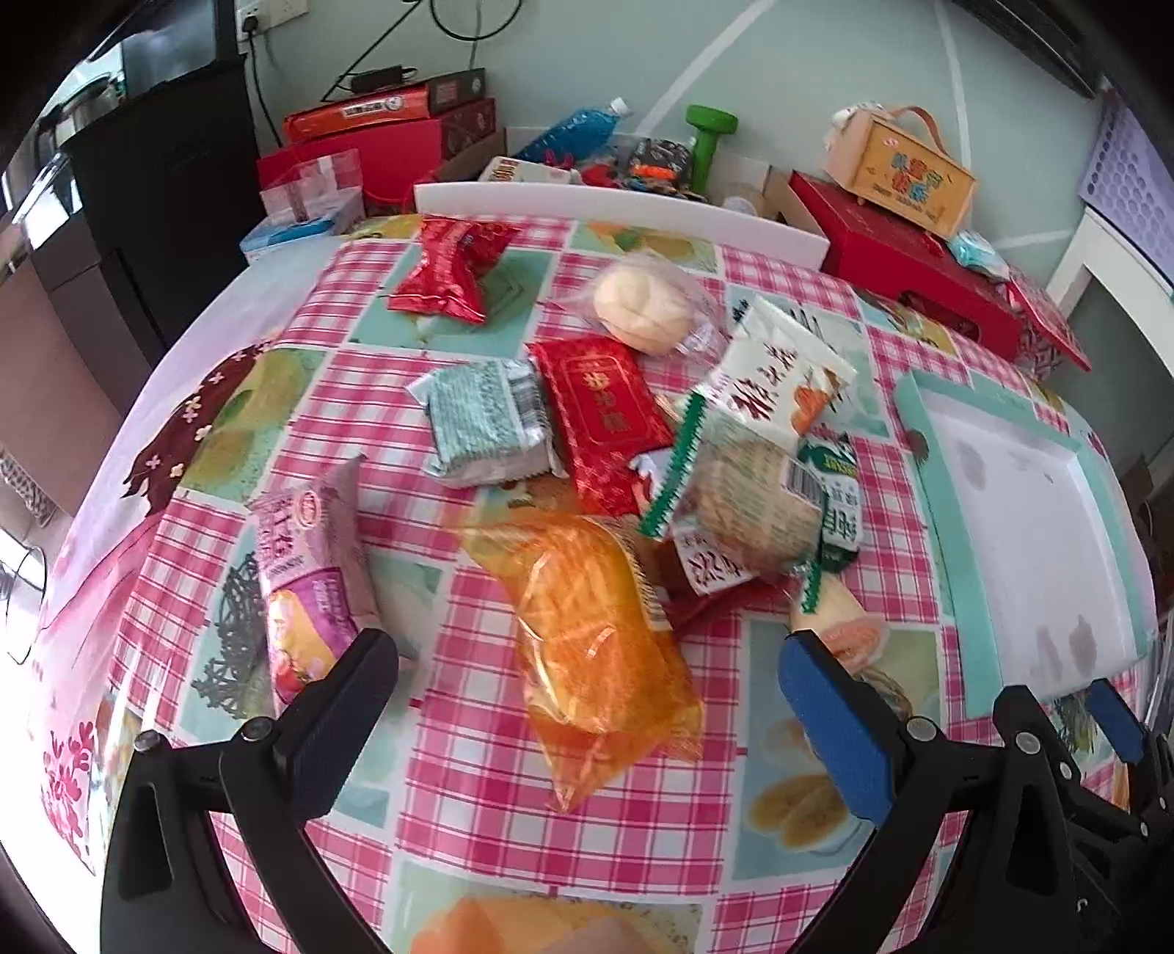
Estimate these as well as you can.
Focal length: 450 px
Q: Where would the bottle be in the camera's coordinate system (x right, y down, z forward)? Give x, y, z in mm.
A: (-8, -511, 455)
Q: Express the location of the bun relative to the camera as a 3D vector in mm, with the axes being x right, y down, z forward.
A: (33, -108, 226)
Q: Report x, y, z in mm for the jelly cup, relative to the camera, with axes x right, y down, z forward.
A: (98, 49, 147)
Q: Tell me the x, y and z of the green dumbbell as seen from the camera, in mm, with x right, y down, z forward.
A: (168, -515, 467)
